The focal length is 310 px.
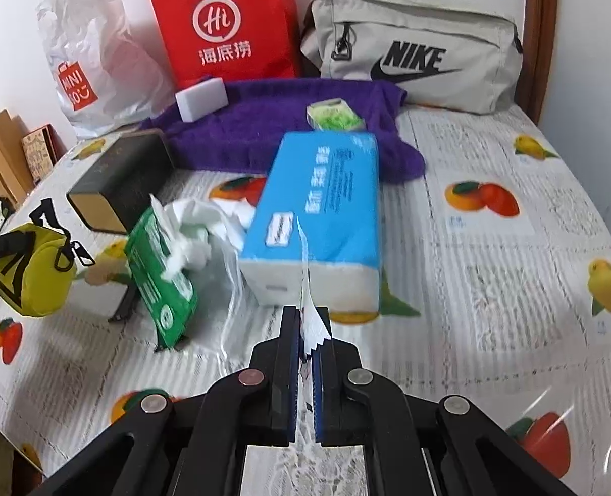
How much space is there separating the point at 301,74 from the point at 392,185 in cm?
32.9

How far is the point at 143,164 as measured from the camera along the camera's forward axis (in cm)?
30.6

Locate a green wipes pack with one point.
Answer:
[160,272]

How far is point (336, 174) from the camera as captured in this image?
227 mm

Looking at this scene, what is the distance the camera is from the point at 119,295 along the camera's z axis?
0.811 feet

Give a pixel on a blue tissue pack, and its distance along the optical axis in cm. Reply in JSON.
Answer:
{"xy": [319, 206], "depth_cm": 20.7}

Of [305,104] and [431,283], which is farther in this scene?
[305,104]

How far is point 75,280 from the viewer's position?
263mm

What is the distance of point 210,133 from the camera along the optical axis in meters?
0.411

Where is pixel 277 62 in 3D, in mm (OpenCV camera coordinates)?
(-47, -311, 454)

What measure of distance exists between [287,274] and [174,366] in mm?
110

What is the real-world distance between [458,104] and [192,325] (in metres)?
0.465

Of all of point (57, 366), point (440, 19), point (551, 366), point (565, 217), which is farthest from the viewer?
point (440, 19)

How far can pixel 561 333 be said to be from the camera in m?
0.174

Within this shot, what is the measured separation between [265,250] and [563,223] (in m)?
0.301

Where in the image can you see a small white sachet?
(306,297)

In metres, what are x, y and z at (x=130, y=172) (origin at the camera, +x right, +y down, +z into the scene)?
(-0.187, -0.079, 0.287)

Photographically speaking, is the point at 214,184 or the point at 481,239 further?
the point at 214,184

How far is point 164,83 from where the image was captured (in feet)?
1.608

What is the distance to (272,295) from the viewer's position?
21.6 cm
